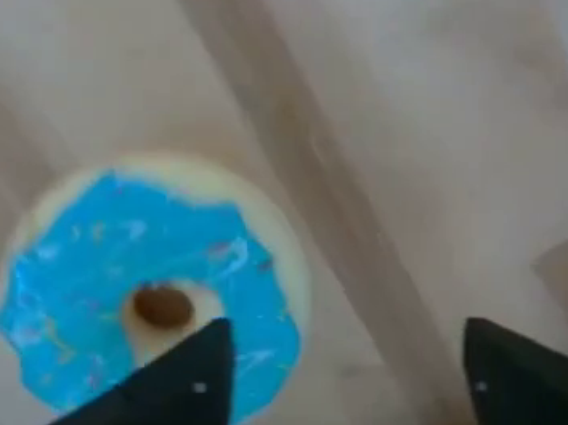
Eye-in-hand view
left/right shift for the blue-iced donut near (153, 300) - left by 1.9 in
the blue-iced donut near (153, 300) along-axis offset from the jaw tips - 1.0 in
